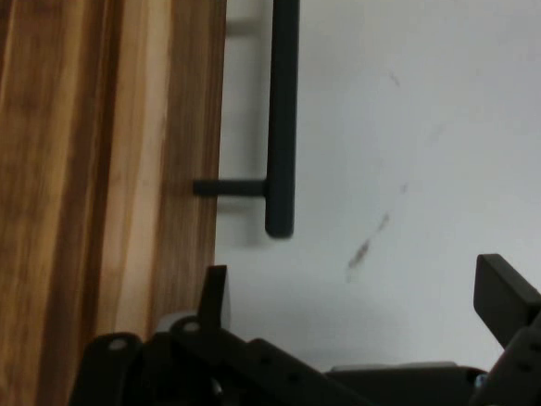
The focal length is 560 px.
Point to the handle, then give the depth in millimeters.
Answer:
(282, 126), 300 millimeters

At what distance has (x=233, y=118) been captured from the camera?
1.209ft

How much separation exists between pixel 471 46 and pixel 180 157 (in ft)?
0.669

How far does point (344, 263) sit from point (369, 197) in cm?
4.3

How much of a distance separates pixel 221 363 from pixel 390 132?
260 millimetres

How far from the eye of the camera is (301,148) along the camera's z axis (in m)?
0.356

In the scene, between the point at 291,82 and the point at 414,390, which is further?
the point at 291,82

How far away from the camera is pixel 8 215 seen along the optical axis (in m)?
0.229

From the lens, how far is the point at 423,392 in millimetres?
110

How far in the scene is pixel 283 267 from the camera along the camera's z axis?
0.339 meters

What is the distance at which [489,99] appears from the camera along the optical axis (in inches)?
13.62

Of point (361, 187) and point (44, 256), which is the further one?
point (361, 187)

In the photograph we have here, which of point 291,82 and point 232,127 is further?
point 232,127

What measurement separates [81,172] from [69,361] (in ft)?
0.244

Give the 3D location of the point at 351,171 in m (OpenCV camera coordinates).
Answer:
(0.050, -0.020, 0.348)

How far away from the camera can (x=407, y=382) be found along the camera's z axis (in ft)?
0.372

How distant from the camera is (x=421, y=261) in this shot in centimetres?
32.8

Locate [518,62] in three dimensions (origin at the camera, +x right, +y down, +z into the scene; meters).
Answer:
(0.151, -0.086, 0.348)
